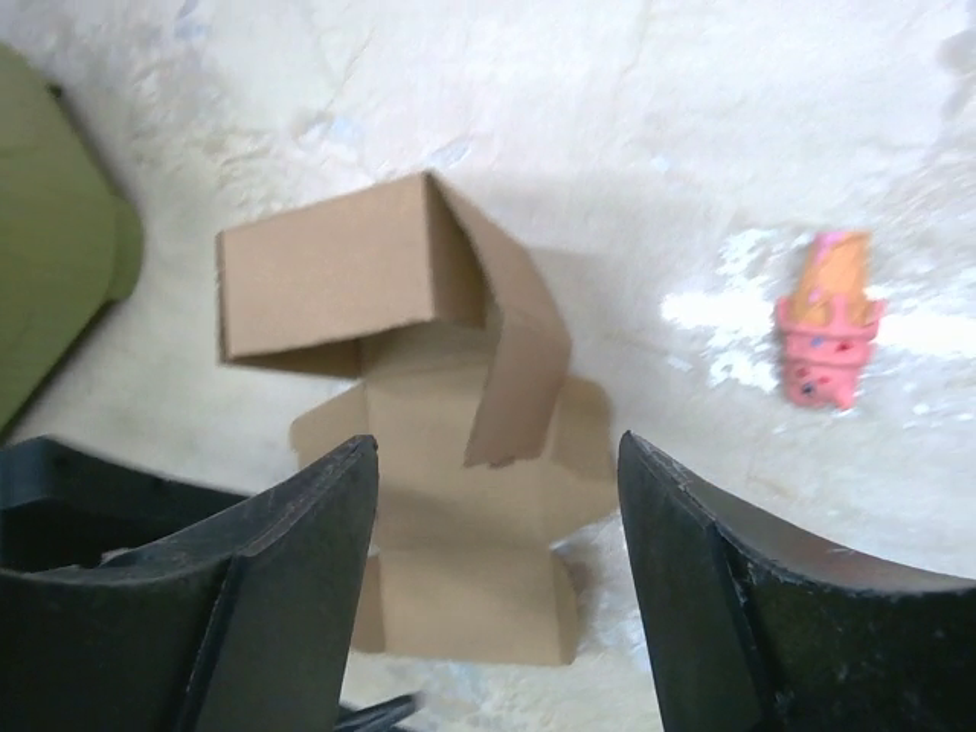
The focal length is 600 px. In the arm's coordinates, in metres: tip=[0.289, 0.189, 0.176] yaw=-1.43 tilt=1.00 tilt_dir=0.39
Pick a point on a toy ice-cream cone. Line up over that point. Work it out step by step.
Toy ice-cream cone: at (828, 321)
Going straight down, the gripper lands at: (618, 434)
Gap right in the picture ≈ 0.091 m
Gap up in the picture ≈ 0.045 m
Picture right, in the arm's axes = (cos(yaw), sin(yaw)) = (cos(-1.43), sin(-1.43)) = (0.140, -0.990)
Picture up, in the arm's axes = (-sin(yaw), cos(yaw)) = (0.990, 0.140)
Move = gap right × picture right + gap up × picture up = 0.091 × (0.140, -0.990) + 0.045 × (0.990, 0.140) = (0.057, -0.084) m
Target = tip + move = (0.289, 0.189) + (0.057, -0.084) = (0.346, 0.105) m
Distance to move = √(0.057² + (-0.084)²) = 0.102 m
Lined up before moving (within 0.02 m)? 0.102 ≥ 0.02, so no
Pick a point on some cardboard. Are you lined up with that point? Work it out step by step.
Cardboard: at (388, 285)
Going straight down, the gripper lands at: (618, 434)
Gap right in the picture ≈ -0.068 m
Gap up in the picture ≈ 0.058 m
Picture right, in the arm's axes = (cos(yaw), sin(yaw)) = (cos(-1.43), sin(-1.43)) = (0.140, -0.990)
Picture up, in the arm's axes = (-sin(yaw), cos(yaw)) = (0.990, 0.140)
Move = gap right × picture right + gap up × picture up = -0.068 × (0.140, -0.990) + 0.058 × (0.990, 0.140) = (0.048, 0.075) m
Target = tip + move = (0.289, 0.189) + (0.048, 0.075) = (0.337, 0.264) m
Distance to move = √(0.048² + 0.075²) = 0.089 m
Lined up (within 0.02 m)? 0.089 ≥ 0.02, so no
